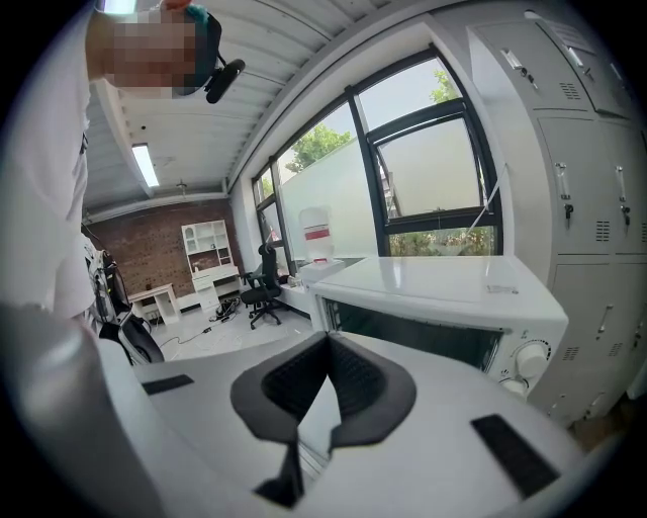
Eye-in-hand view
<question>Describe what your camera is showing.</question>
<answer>It's a wide-angle view of a bright room with a white microwave-like appliance in front of large windows, lockers on the right and a person leaning in at the upper left.</answer>
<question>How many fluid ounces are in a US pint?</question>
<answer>There are 16 US fluid ounces in a US pint.</answer>
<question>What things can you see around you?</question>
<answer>I can see a white appliance with knobs, grey lockers, windows, an office chair, a white shelf unit, a desk and part of a person.</answer>
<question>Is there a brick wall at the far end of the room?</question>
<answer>Yes, there is.</answer>
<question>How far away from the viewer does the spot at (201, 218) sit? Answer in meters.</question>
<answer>3.12m</answer>
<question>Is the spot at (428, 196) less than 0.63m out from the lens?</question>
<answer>no</answer>
